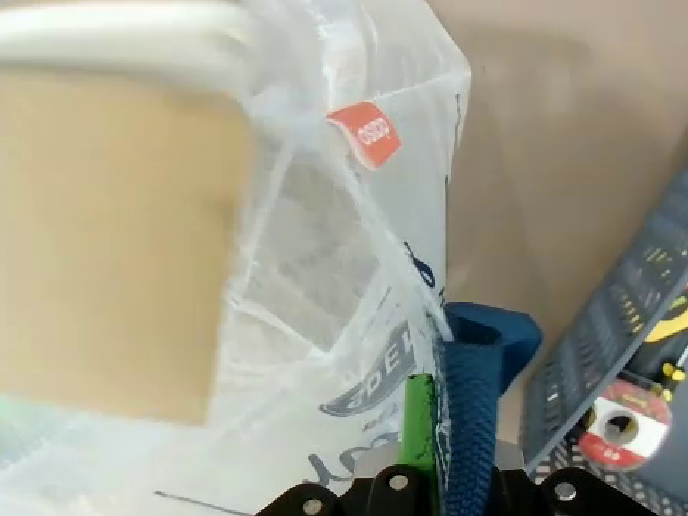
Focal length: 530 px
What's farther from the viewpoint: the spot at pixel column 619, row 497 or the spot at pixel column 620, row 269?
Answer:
spot at pixel column 620, row 269
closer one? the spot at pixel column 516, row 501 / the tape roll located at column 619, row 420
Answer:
spot at pixel column 516, row 501
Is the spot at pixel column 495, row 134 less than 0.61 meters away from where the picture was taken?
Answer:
yes
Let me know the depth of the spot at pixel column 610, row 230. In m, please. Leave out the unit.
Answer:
0.340
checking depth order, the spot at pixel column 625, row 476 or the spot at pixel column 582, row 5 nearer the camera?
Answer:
spot at pixel column 582, row 5
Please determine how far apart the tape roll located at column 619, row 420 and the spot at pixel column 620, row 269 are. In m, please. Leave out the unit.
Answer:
0.109
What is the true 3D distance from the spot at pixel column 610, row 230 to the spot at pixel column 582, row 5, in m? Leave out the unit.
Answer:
0.158
